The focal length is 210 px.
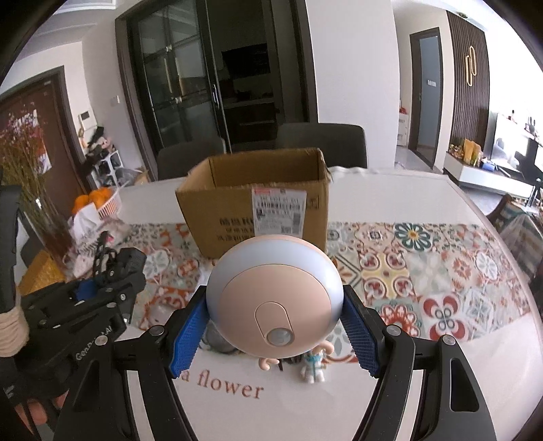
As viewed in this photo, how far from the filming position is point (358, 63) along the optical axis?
0.946 metres

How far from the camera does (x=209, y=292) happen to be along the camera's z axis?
0.094m

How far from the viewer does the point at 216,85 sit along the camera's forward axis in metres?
1.253

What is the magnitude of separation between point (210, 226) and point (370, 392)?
1.095 feet

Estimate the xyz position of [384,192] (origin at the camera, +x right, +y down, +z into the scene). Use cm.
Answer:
(30.4, -11.5, 51.5)

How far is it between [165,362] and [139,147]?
2.090 m

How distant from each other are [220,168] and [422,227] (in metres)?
0.466

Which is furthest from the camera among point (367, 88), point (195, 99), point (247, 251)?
point (195, 99)

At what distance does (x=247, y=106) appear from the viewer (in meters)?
2.902

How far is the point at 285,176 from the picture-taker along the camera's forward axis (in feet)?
1.322

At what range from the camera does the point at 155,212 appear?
1.882ft

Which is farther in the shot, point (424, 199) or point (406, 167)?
point (406, 167)

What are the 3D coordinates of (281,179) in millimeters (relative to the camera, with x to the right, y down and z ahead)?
(15, -107, 408)

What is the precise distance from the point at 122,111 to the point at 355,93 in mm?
1950

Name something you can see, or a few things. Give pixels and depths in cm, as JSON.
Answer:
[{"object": "patterned runner", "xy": [424, 271], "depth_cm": 30.4}, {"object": "white table", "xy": [389, 190], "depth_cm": 52.0}]

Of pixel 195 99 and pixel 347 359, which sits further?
pixel 195 99

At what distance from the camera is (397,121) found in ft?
3.805

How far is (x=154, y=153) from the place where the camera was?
5.474ft
